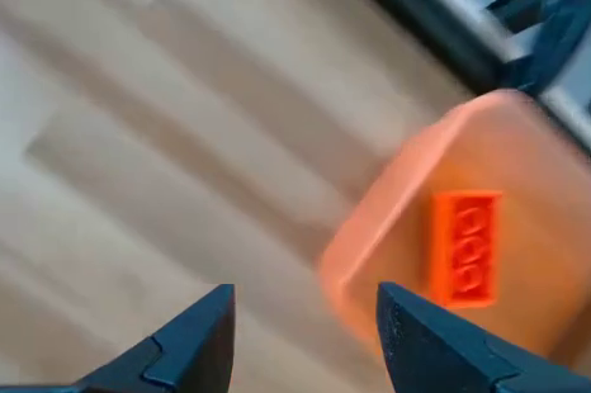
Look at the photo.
(1) open gripper how much for the orange block seen at <464, 209>? Use inches. Number only.
Solution: 1.4
(2) Okay, and how long is the orange block seen at <464, 209>? Use inches. Number only.
Solution: 2.6
